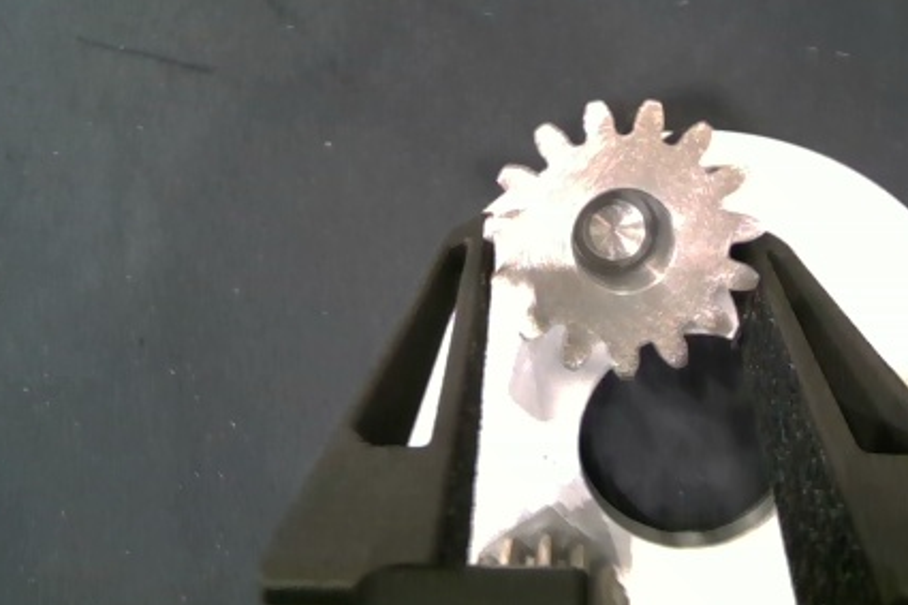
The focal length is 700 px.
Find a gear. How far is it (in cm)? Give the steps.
Position in the image: (612, 227)
Opposite edges: (517, 288), (739, 188)
Size in pixels = sqrt((739 - 517)^2 + (288 - 188)^2) = 243 px
True size ≈ 3.8 cm
Depth = focal length * true size / size in pixels = 700 * 3.8 / 243 = 10.9 cm
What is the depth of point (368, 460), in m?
0.075
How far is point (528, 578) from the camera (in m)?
0.062
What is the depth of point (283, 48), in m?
0.156
